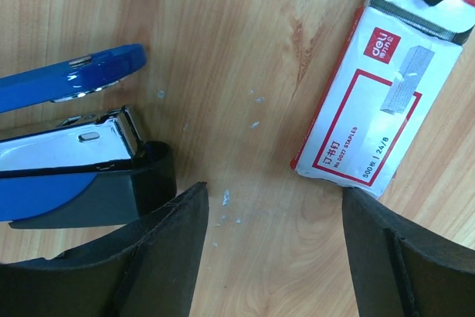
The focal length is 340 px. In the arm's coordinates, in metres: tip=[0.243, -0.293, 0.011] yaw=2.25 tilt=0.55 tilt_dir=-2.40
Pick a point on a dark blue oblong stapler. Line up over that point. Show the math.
Dark blue oblong stapler: pixel (72, 172)
Where the gripper would land: (275, 187)
Offset right in the image ≈ -0.073 m
Offset up in the image ≈ 0.016 m
Image right, in the arm's axes = (cos(yaw), sin(yaw)) = (cos(2.25), sin(2.25)) = (-0.628, 0.778)
Image up, in the arm's axes = (-sin(yaw), cos(yaw)) = (-0.778, -0.628)
Move = offset right × image right + offset up × image up = -0.073 × (-0.628, 0.778) + 0.016 × (-0.778, -0.628) = (0.033, -0.067) m
Goal = tip + move = (0.243, -0.293) + (0.033, -0.067) = (0.276, -0.360) m
Distance to move = √(0.033² + (-0.067)²) = 0.075 m
Lined up before moving (within 0.02 m)? 0.075 ≥ 0.02, so no
